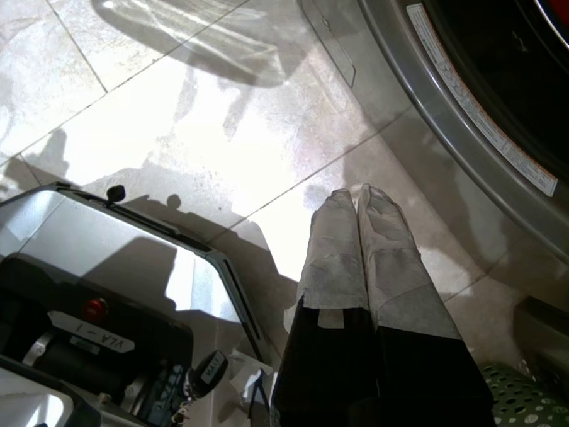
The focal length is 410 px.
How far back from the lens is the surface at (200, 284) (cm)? ~55.3 cm
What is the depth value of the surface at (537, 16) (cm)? ~39.3 cm
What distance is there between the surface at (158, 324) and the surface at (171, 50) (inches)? ~21.3 in
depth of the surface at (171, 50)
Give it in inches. ~32.8 in
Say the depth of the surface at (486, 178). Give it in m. ~0.437 m
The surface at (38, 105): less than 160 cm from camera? yes
